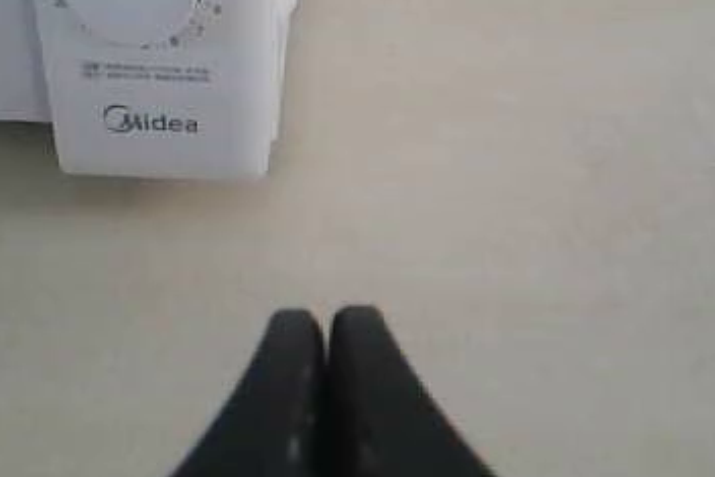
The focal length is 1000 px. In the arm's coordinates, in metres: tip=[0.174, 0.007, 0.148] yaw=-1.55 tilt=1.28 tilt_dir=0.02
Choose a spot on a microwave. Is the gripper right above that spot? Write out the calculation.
Microwave: pixel (250, 55)
Going straight down, the gripper lands: below the image
Gap right in the image ≈ -0.025 m
Gap up in the image ≈ 0.212 m
Image right, in the arm's axes = (cos(yaw), sin(yaw)) = (cos(-1.55), sin(-1.55)) = (0.021, -1.000)
Image up, in the arm's axes = (-sin(yaw), cos(yaw)) = (1.000, 0.021)
Move = gap right × image right + gap up × image up = -0.025 × (0.021, -1.000) + 0.212 × (1.000, 0.021) = (0.211, 0.029) m
New position = tip + move = (0.174, 0.007) + (0.211, 0.029) = (0.385, 0.036) m
Distance to move = √(0.211² + 0.029²) = 0.213 m
Lined up (within 0.02 m)? 0.213 ≥ 0.02, so no
